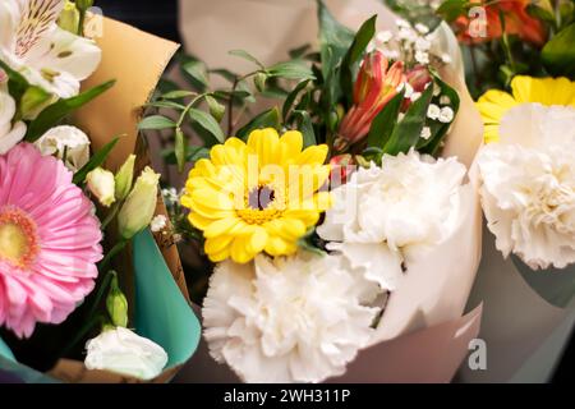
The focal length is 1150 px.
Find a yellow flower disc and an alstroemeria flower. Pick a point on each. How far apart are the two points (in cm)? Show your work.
Yellow flower disc: pixel (257, 194), depth: about 57.7 cm
Alstroemeria flower: pixel (371, 95), depth: about 63.2 cm
Difference across the image: about 8.2 cm
Depth difference = 63.2 - 57.7 = 5.5 cm
Total distance = sqrt(difference across the image^2 + depth difference^2) = sqrt(8.2^2 + 5.5^2) = 9.9 cm
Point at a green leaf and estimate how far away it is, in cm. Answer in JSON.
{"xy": [63, 110], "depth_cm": 54.9}
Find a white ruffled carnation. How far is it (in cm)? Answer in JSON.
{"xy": [286, 318], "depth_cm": 54.6}
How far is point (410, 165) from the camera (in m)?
0.583
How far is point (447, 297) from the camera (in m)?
0.570
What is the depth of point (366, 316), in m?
0.551
